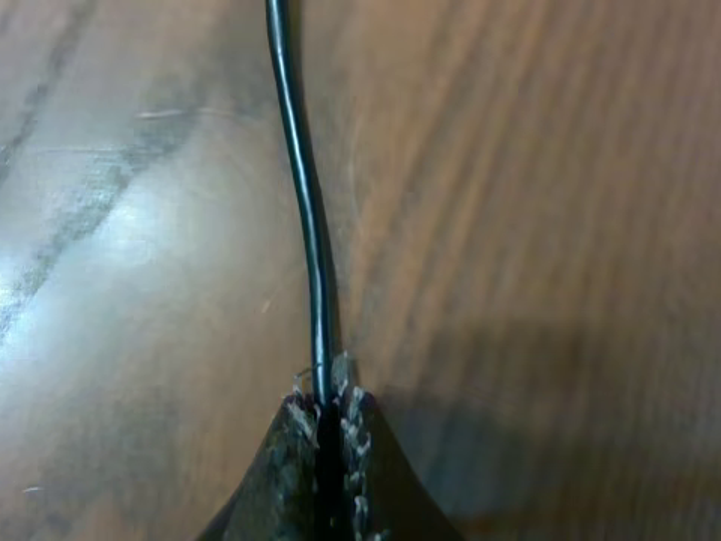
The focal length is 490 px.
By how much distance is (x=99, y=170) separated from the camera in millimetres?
99

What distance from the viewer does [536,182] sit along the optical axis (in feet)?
0.37

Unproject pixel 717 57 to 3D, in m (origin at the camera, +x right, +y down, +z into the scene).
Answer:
(0.086, -0.051, 0.124)

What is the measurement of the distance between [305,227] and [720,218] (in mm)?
96

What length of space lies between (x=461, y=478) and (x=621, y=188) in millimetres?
74

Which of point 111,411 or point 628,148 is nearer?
point 111,411

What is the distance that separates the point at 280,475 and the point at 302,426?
15 millimetres

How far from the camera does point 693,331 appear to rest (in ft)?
0.38

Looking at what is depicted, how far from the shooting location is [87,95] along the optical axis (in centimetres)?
10.0

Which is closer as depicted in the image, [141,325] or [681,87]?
[141,325]

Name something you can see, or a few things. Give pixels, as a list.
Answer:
- black cable (305, 226)

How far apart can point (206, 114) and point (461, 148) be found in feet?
0.19

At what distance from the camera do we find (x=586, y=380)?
0.11 m

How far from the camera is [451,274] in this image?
108 millimetres

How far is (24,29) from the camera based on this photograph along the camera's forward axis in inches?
3.92

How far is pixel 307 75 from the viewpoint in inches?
4.26

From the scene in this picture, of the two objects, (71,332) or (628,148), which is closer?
(71,332)

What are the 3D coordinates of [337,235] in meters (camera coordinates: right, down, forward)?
(-0.005, -0.008, 0.105)
